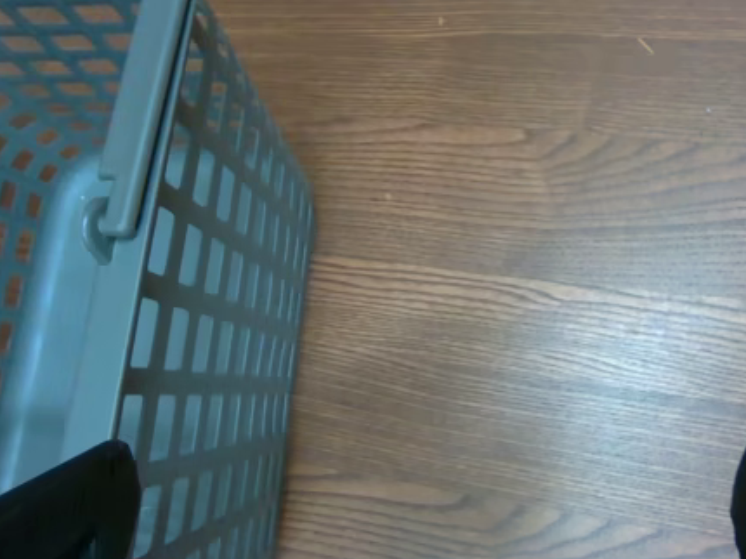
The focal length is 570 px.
- left or right to line up w/ the grey basket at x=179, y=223?
= left
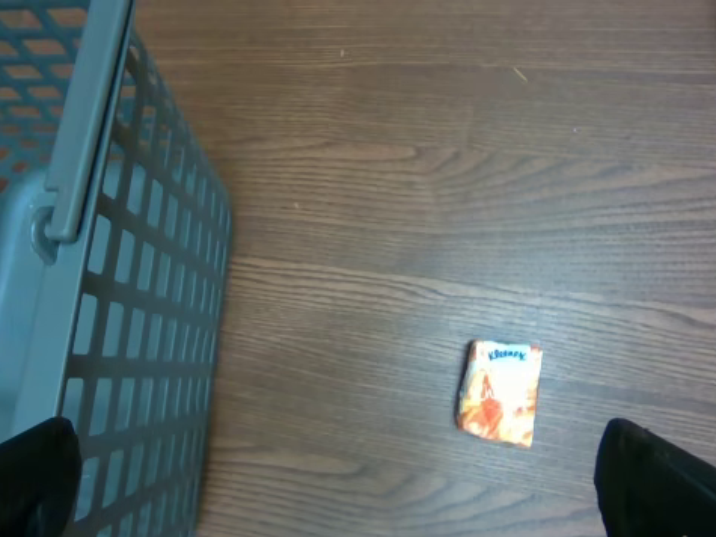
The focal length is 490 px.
- left or right to line up w/ the grey basket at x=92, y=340?
= left
